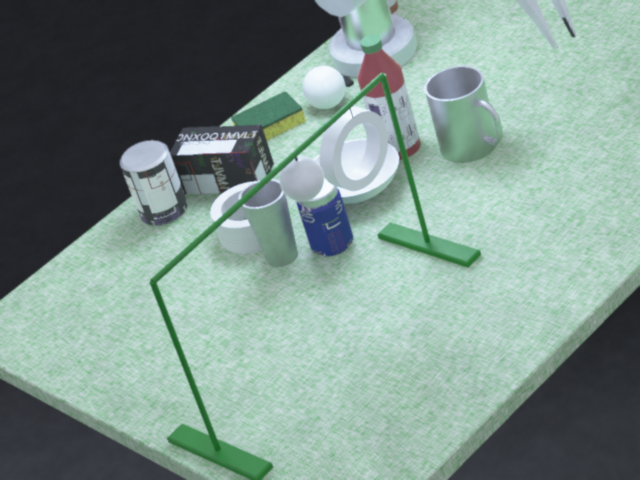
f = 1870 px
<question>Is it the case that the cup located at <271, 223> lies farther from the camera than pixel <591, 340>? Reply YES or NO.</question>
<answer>NO</answer>
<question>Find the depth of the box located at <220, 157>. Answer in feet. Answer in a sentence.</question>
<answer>From the lens, the box located at <220, 157> is about 9.1 ft away.</answer>
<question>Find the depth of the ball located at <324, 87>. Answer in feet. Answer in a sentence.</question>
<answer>The z-distance from the camera to the ball located at <324, 87> is 9.5 ft.</answer>
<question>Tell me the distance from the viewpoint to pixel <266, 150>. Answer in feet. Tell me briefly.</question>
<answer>Looking through the camera, pixel <266, 150> is about 9.3 ft away.</answer>
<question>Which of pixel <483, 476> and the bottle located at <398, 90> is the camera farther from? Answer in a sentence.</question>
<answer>In terms of distance to the camera, between pixel <483, 476> and the bottle located at <398, 90> the larger belongs to pixel <483, 476>.</answer>
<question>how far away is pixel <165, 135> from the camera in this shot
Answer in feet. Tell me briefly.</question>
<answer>Pixel <165, 135> appears at a camera distance of 14.8 ft.</answer>
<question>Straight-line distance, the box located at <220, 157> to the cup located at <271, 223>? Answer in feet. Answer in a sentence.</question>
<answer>The direct distance between the box located at <220, 157> and the cup located at <271, 223> works out to 0.7 ft.</answer>
